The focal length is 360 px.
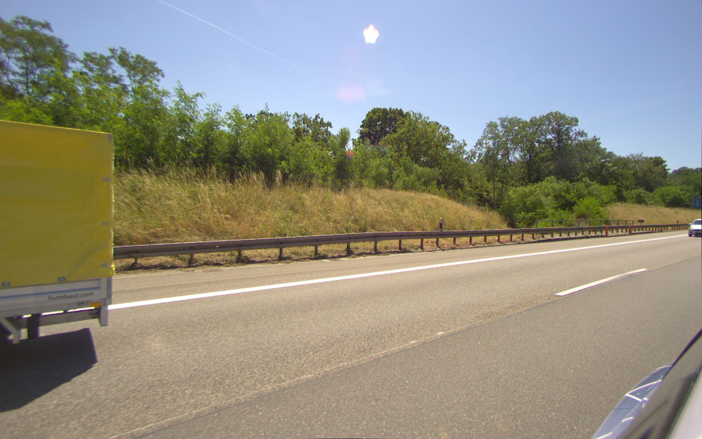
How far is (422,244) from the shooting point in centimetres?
1559

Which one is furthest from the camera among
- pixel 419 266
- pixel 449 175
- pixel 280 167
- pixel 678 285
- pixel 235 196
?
pixel 449 175

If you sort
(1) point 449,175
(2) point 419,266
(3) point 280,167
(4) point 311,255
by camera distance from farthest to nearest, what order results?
(1) point 449,175 → (3) point 280,167 → (4) point 311,255 → (2) point 419,266

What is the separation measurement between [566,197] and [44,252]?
51003 mm

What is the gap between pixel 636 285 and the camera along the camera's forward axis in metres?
7.78

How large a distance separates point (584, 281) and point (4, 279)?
378 inches

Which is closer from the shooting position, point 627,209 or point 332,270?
point 332,270

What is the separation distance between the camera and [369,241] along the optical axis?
1550cm

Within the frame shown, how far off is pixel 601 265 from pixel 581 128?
225 feet

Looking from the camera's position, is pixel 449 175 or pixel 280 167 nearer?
pixel 280 167

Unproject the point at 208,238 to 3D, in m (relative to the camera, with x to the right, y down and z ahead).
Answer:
(-4.52, 0.74, 11.87)

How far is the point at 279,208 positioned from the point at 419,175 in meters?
13.8

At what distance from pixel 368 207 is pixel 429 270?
9003mm

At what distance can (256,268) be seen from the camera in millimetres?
9822

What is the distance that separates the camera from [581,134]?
6590 centimetres

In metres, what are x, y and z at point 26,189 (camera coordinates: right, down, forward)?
(-2.95, -0.23, 3.35)

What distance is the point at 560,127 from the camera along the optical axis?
66.7 metres

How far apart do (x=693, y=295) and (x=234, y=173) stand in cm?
1523

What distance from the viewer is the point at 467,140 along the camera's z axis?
32603 millimetres

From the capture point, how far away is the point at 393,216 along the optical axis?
59.6 ft

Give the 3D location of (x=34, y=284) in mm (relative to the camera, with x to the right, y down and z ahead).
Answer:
(-2898, 616, 3377)

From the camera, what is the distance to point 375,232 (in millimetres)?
13648

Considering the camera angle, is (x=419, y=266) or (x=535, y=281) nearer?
(x=535, y=281)
